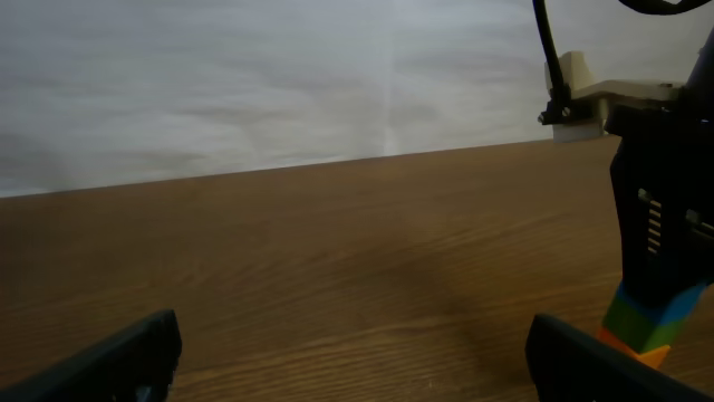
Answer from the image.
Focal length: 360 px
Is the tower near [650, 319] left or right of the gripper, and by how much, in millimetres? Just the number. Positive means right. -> +168
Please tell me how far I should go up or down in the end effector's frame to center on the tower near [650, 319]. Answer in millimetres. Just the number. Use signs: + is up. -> -79
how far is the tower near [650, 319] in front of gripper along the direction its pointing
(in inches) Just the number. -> 3.7
